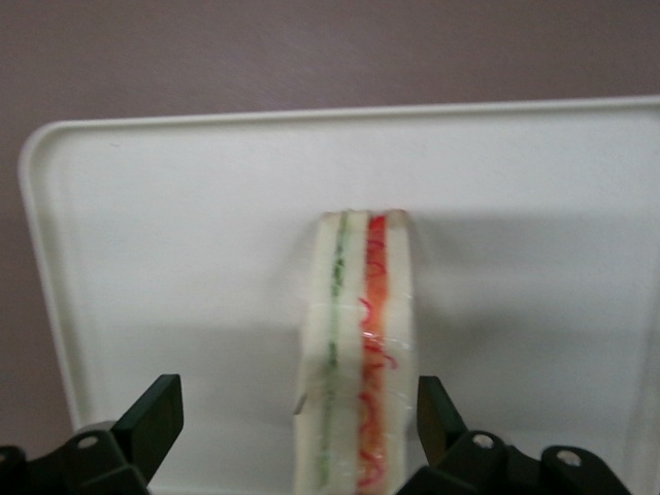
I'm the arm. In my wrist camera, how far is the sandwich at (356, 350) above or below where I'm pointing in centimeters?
1.0 centimeters up
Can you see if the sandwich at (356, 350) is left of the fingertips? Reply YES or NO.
NO
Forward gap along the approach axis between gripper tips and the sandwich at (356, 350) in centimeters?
0.9 centimeters
